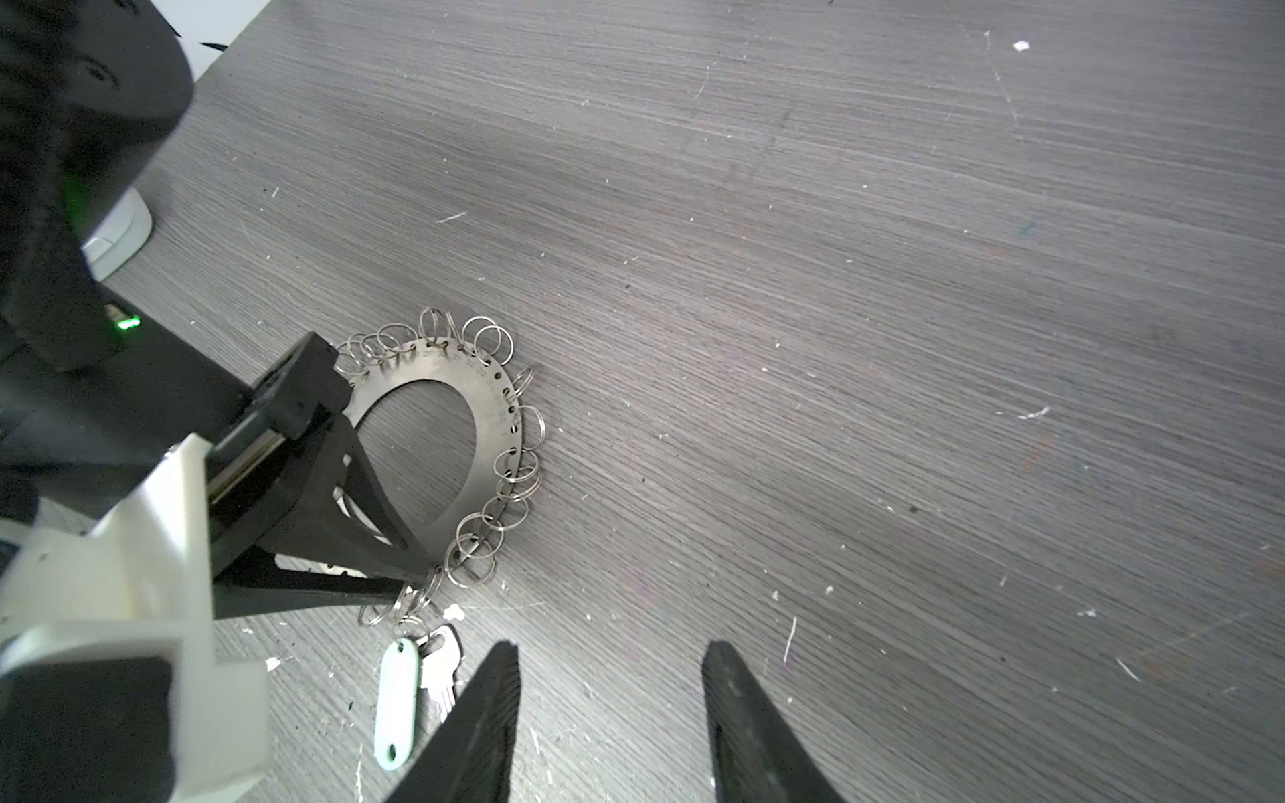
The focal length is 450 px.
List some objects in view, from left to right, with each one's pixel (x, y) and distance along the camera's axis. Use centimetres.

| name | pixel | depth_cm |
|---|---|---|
| light green key tag | [395, 712] | 20.7 |
| silver key | [439, 668] | 21.0 |

